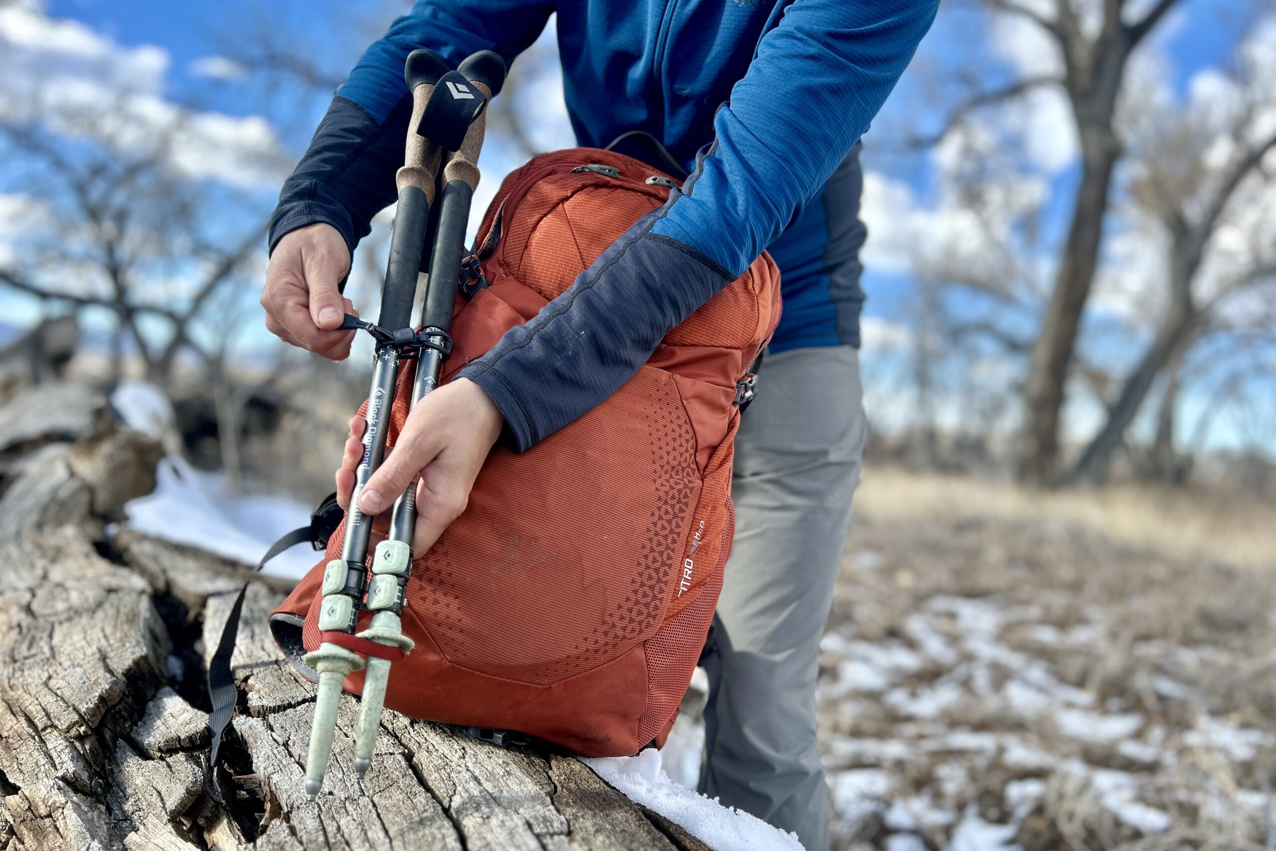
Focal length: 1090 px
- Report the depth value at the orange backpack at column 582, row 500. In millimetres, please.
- around 868 millimetres
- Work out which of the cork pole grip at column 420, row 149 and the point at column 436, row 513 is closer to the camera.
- the point at column 436, row 513
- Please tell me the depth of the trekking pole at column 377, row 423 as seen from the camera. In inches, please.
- around 34.2 inches
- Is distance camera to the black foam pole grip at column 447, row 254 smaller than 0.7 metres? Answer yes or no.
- no
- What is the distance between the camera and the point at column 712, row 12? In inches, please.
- around 41.7 inches
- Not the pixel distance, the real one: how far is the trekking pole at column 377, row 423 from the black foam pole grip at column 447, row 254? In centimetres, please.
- around 16.5 centimetres
